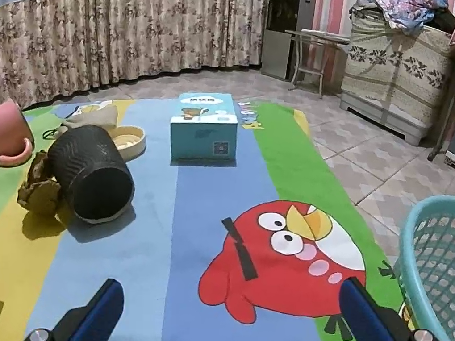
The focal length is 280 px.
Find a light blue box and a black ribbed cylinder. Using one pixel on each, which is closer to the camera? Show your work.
Light blue box: pixel (202, 125), depth ≈ 27.9 cm
Black ribbed cylinder: pixel (91, 172), depth ≈ 18.6 cm
Comparison: 18.6 < 27.9
Closer: black ribbed cylinder
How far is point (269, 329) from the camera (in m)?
0.155
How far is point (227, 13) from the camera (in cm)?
231.1
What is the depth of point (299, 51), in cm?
232.6
